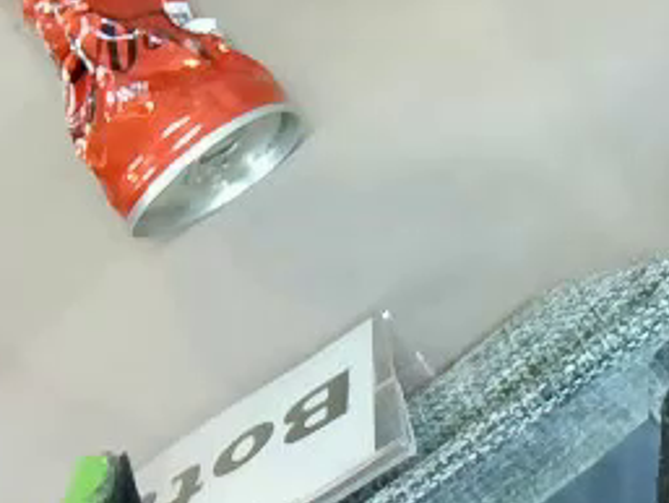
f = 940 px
Depth estimate for the Bottle basket located at (618, 345), please. Answer in mm. 167 mm
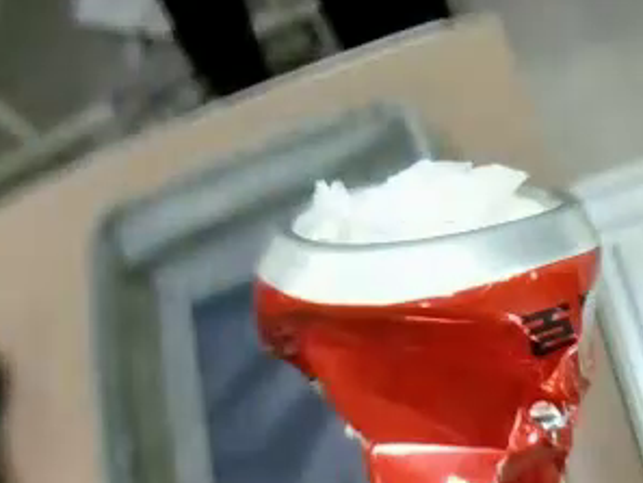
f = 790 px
Depth estimate for the basket located at (130, 421), please. Answer in mm. 452 mm
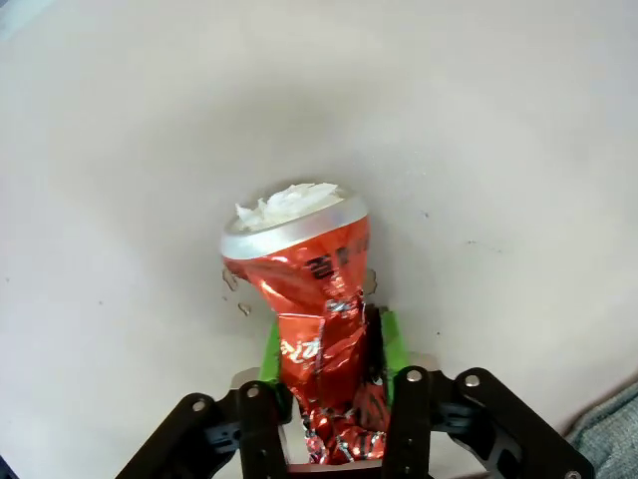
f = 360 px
Depth estimate for the crushed red can located at (310, 289), please. Answer in mm. 107 mm
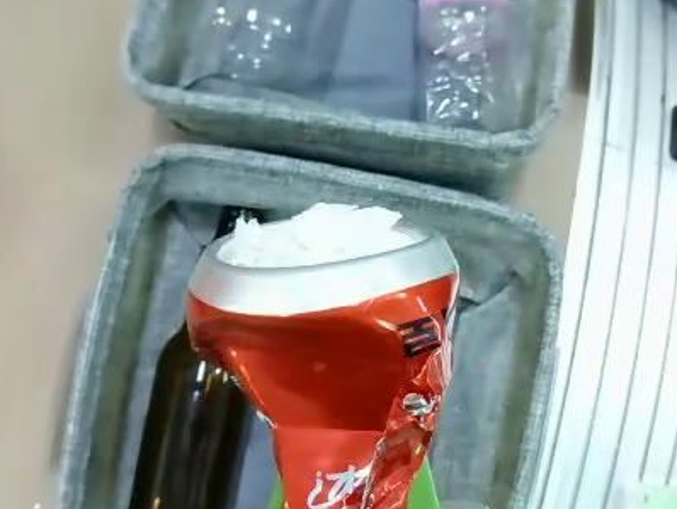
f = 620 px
Depth estimate for the red can located at (337, 390), please. Answer in mm. 106 mm
